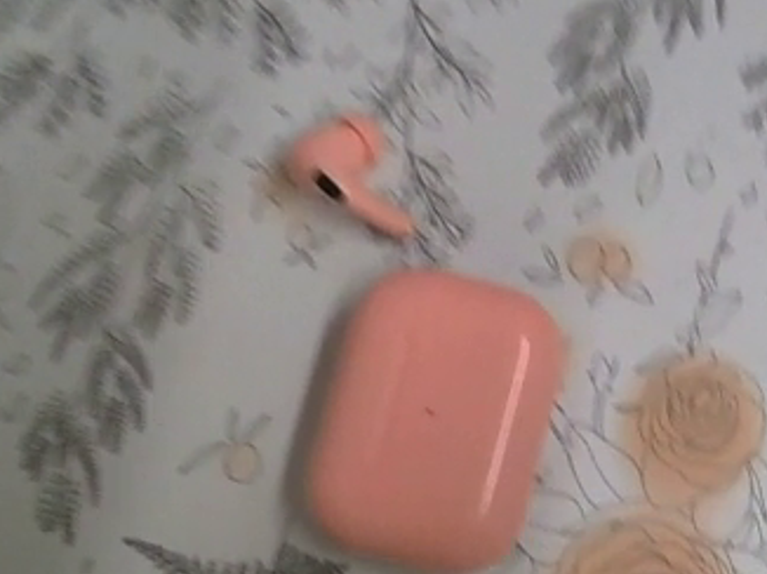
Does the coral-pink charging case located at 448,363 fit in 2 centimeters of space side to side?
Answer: No.
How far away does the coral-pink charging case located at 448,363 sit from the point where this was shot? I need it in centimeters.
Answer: 18.1
